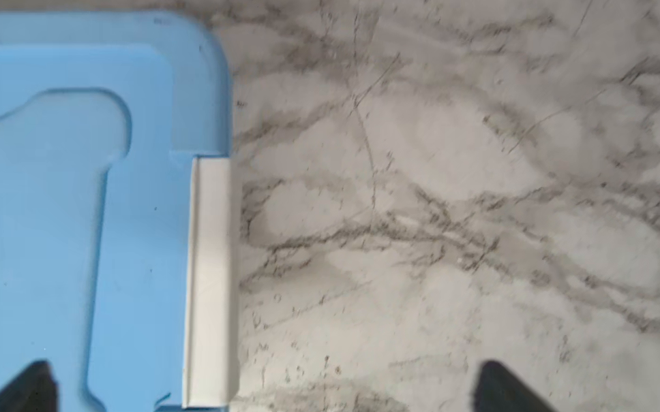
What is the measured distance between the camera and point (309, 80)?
1.298ft

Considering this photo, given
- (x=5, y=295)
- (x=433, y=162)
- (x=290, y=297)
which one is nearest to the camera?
(x=5, y=295)

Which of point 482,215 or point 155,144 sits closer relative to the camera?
point 155,144

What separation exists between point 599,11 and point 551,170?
5.94 inches

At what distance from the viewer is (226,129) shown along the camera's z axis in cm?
20.4

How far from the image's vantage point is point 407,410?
0.37 metres

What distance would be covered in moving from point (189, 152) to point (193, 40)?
0.05 m

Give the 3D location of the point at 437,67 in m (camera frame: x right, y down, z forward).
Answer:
(0.092, -0.116, 0.408)

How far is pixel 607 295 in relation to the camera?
39.6 centimetres

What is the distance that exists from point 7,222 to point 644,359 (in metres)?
0.43

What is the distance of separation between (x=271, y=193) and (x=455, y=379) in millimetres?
188

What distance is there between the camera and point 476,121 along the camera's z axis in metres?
0.41

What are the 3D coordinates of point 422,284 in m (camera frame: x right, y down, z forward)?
(0.068, 0.053, 0.383)

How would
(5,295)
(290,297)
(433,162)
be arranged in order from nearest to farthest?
(5,295) → (290,297) → (433,162)

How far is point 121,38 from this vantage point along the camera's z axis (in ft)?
0.66

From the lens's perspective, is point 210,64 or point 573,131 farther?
point 573,131

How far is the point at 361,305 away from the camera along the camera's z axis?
0.38 metres

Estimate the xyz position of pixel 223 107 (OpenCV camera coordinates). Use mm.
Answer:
(-50, -43, 205)

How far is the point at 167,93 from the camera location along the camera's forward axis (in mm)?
202

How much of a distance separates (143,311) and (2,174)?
88 millimetres

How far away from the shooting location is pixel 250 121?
0.39 m

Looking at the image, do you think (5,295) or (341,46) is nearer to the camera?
(5,295)

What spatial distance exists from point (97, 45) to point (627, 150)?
414 millimetres
